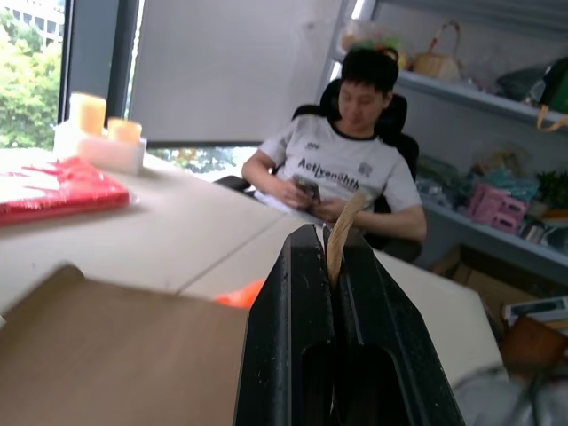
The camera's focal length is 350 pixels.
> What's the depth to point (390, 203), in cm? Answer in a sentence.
The camera is separated from point (390, 203) by 118.2 cm.
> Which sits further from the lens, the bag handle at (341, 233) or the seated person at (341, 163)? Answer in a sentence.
Given the seated person at (341, 163) and the bag handle at (341, 233), the farther one from the lens is the seated person.
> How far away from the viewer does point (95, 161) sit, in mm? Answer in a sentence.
The camera is separated from point (95, 161) by 632 mm.
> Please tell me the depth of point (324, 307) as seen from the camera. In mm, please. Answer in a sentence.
Measured from the camera, point (324, 307) is 62 mm away.
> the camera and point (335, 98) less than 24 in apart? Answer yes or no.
No.
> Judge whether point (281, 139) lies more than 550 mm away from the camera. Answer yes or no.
Yes.
